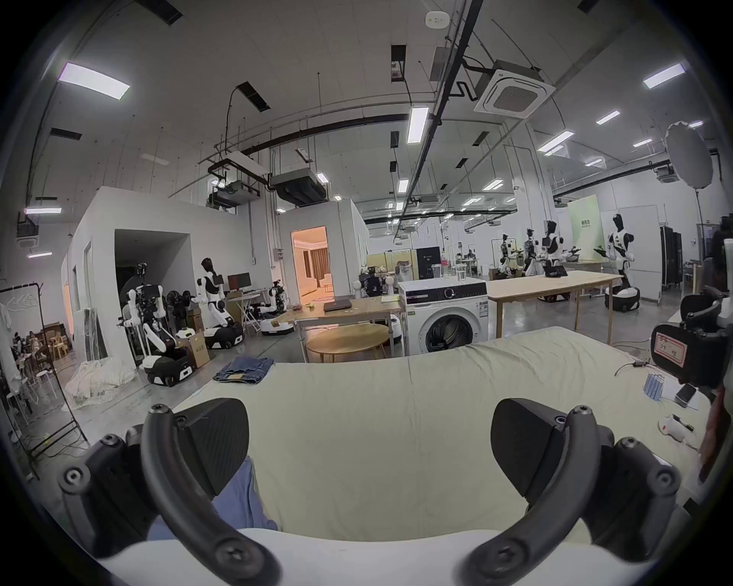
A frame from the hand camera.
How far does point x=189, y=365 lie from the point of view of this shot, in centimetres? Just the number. 200.7
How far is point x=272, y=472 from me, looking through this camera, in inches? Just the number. 15.0
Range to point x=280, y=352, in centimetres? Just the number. 282.4
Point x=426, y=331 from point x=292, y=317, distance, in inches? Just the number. 38.8
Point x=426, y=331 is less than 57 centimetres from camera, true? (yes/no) no
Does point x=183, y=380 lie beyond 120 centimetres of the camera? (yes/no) yes
